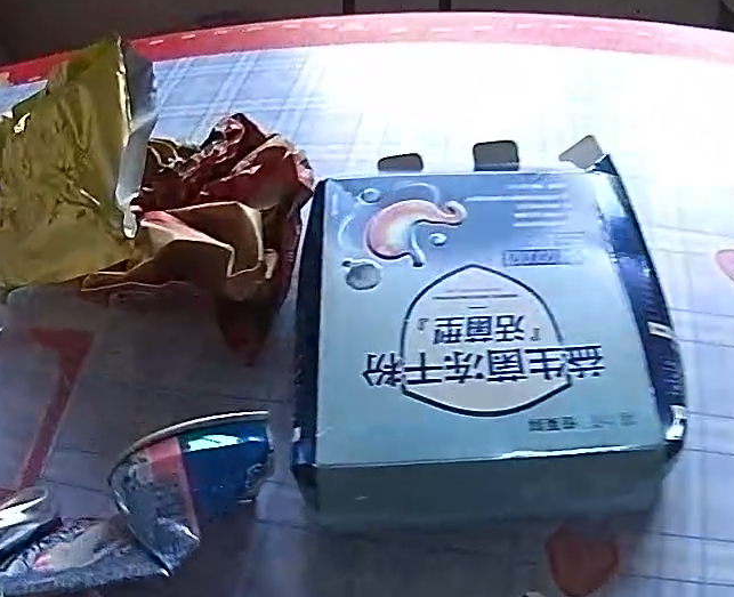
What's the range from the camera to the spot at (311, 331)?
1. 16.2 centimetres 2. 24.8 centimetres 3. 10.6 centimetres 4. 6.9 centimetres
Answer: 2.
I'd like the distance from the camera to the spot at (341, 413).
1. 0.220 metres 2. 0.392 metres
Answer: 1.
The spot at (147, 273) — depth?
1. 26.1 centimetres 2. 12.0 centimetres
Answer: 1.
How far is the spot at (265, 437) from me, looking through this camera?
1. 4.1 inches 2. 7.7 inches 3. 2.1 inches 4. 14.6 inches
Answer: 2.
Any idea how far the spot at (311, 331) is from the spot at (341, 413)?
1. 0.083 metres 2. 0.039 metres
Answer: 2.
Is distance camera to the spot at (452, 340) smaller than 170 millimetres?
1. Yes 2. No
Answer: 2.
